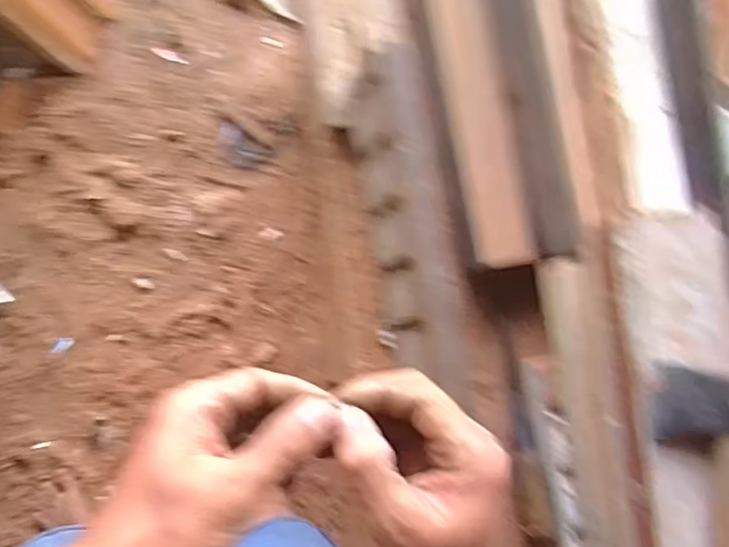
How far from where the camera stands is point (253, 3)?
1387 mm

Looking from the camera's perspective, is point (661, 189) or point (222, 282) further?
point (222, 282)

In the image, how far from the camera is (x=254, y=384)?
29.8cm

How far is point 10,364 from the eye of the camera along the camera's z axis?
120.6cm

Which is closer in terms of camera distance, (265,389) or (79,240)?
(265,389)

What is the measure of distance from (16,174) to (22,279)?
0.221 meters

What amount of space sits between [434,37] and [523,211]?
247 mm

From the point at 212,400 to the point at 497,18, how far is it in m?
0.653

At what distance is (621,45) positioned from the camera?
0.886m

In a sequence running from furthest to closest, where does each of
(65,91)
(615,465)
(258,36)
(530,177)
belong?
(258,36)
(65,91)
(530,177)
(615,465)

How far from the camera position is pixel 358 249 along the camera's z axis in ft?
2.543

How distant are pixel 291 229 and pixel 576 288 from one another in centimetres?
75.8

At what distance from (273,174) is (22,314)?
2.049 feet

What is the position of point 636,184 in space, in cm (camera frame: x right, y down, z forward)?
(34.9, -11.3, 85.3)

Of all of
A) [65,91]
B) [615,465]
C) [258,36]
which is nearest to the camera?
[615,465]

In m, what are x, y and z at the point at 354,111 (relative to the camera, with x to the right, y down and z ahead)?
(-0.016, -0.193, 0.750)

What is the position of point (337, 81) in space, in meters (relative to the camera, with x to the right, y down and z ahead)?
(-0.036, -0.232, 0.758)

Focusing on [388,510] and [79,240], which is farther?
[79,240]

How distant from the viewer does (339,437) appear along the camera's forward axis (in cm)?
29.0

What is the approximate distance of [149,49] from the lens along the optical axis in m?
1.313

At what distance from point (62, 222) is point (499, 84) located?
36.91 inches

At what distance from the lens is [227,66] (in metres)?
1.363

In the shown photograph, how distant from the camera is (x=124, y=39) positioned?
50.81 inches
